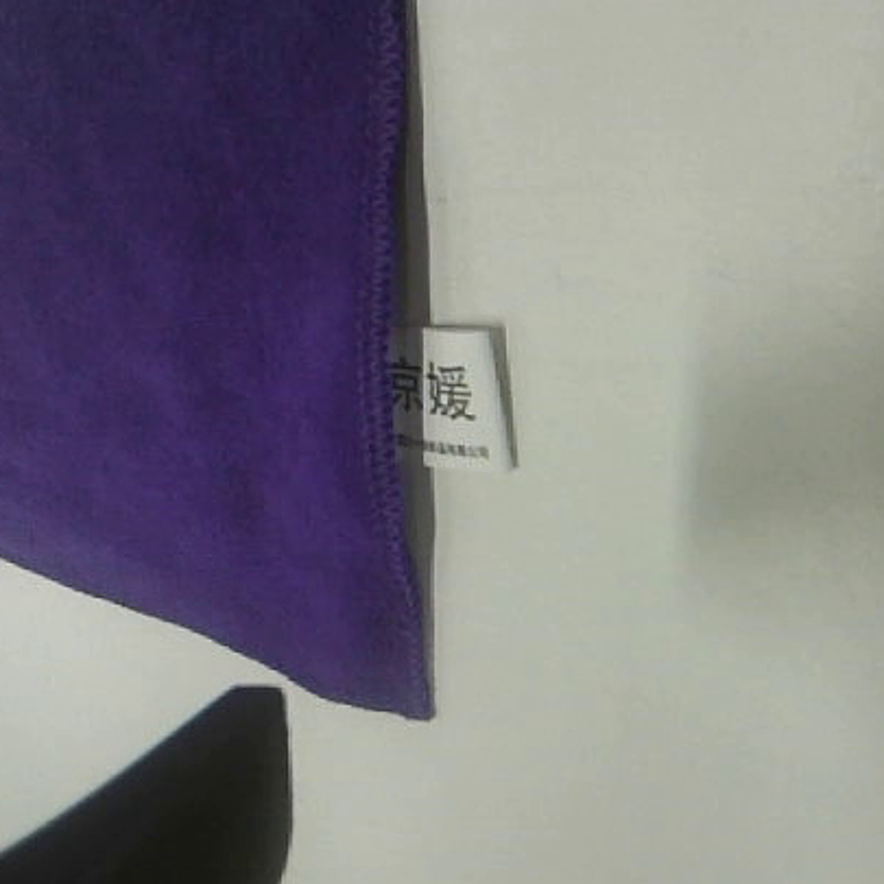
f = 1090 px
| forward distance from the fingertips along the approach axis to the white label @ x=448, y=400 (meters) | 0.08 |
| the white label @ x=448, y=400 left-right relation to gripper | left |
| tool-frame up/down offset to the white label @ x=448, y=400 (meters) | up: 0.02 |
